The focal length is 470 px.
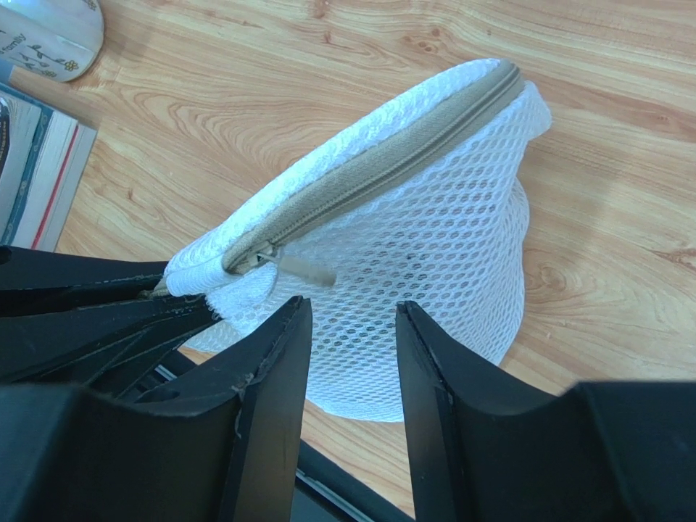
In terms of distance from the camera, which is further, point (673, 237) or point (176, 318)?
point (673, 237)

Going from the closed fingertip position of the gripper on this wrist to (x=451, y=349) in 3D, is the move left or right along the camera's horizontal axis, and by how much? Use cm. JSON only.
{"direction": "right", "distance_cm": 2.1}

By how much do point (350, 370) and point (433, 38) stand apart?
0.734ft

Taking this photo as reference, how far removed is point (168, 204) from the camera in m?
0.38

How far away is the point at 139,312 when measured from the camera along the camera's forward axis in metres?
0.15

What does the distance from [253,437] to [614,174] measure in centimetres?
25.2

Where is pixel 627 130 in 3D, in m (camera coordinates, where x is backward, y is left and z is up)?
(-0.250, -0.152, 0.071)

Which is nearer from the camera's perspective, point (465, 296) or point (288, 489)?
point (288, 489)

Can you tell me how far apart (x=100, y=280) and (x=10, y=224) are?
33.1 cm

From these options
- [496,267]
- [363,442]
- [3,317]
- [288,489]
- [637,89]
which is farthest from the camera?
[363,442]

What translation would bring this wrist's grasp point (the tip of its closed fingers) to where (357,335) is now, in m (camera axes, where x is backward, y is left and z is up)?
(-0.025, -0.003, -0.011)

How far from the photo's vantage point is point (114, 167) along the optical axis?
1.326ft

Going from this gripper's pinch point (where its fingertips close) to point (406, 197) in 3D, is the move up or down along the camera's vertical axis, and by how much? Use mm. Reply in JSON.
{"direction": "up", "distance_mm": 36}

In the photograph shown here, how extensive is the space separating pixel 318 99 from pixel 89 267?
0.23 metres

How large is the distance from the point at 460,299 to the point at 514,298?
0.06 metres

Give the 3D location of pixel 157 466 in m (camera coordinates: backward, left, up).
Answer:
(-0.045, 0.018, -0.020)

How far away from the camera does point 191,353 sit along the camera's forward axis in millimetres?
356

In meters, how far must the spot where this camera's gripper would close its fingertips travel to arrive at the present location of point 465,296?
0.05

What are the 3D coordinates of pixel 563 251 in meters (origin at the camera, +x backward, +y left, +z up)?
(-0.258, -0.120, 0.005)

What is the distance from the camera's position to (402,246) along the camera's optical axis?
15.3 centimetres

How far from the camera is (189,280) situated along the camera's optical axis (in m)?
0.15

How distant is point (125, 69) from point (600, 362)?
1.408 feet

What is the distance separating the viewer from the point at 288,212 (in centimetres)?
13.3

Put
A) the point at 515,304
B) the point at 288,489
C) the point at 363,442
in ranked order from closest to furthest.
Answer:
the point at 288,489
the point at 515,304
the point at 363,442

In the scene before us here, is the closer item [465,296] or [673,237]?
[465,296]

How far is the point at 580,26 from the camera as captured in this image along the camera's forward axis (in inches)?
10.37

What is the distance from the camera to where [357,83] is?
31.7 cm
